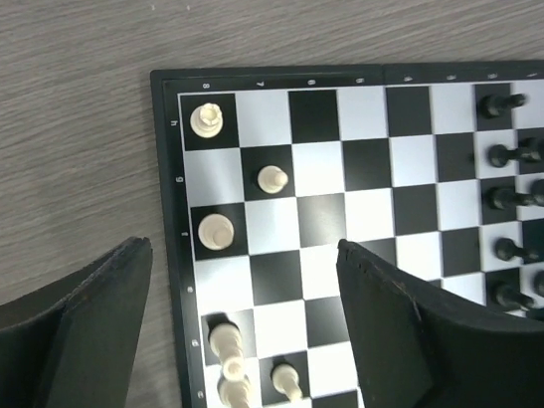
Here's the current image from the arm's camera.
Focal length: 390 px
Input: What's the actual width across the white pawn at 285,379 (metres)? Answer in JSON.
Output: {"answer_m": 0.015}
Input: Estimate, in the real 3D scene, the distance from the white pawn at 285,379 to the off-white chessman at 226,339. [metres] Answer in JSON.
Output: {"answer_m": 0.046}
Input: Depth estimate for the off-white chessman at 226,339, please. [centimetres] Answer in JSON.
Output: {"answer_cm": 21.9}
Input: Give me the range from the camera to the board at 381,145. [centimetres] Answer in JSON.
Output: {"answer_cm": 24.4}
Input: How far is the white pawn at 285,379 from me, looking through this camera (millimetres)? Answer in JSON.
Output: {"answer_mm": 230}
